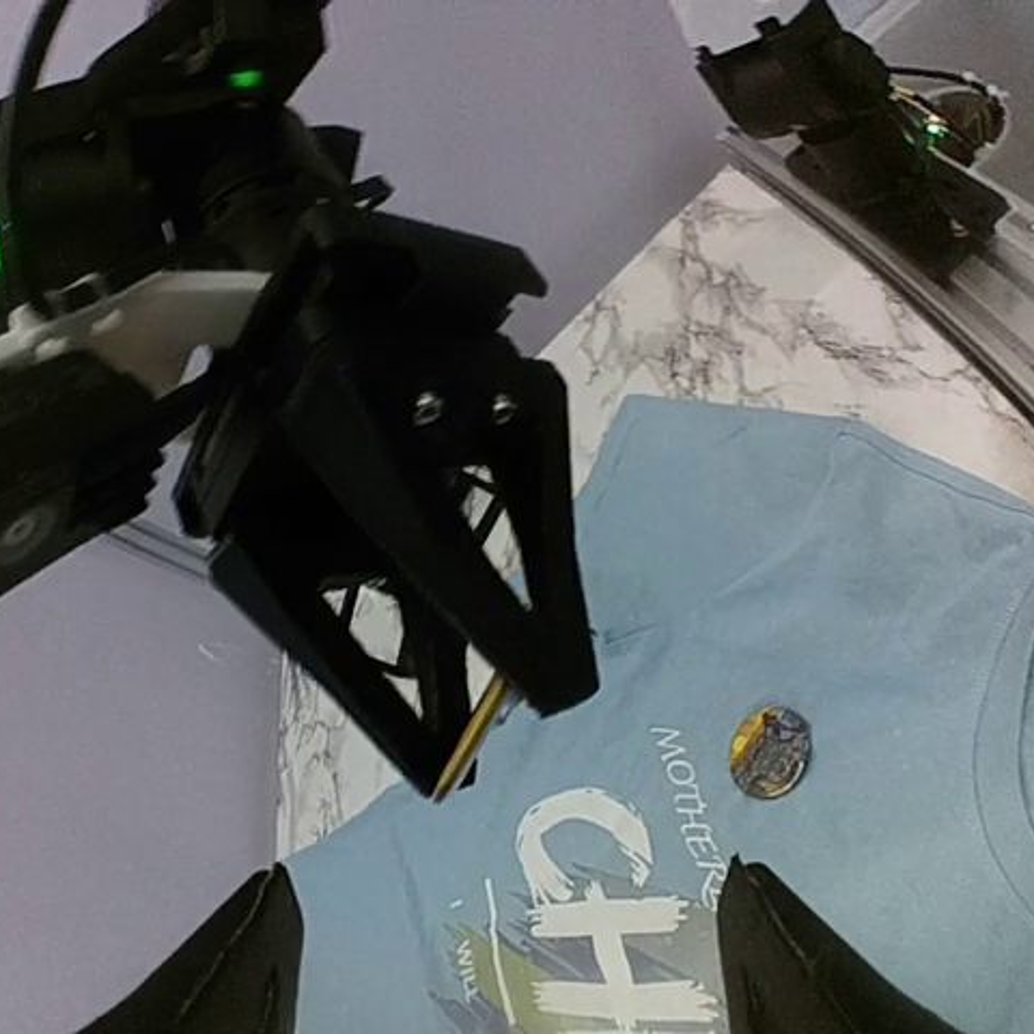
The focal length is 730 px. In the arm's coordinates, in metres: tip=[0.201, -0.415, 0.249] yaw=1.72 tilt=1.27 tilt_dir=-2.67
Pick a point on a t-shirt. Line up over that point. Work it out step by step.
T-shirt: at (787, 565)
Where the gripper would land: (945, 931)
Error right in the picture ≈ -0.028 m
Error up in the picture ≈ 0.191 m
Picture right, in the arm's axes = (cos(yaw), sin(yaw)) = (cos(1.72), sin(1.72)) = (-0.149, 0.989)
Picture up, in the arm's axes = (-sin(yaw), cos(yaw)) = (-0.989, -0.149)
Move = error right × picture right + error up × picture up = -0.028 × (-0.149, 0.989) + 0.191 × (-0.989, -0.149) = (-0.185, -0.056) m
New position = tip + move = (0.201, -0.415) + (-0.185, -0.056) = (0.016, -0.471) m
Length of the move = √((-0.185)² + (-0.056)²) = 0.193 m
Already lined up (within 0.02 m)? 0.193 ≥ 0.02, so no
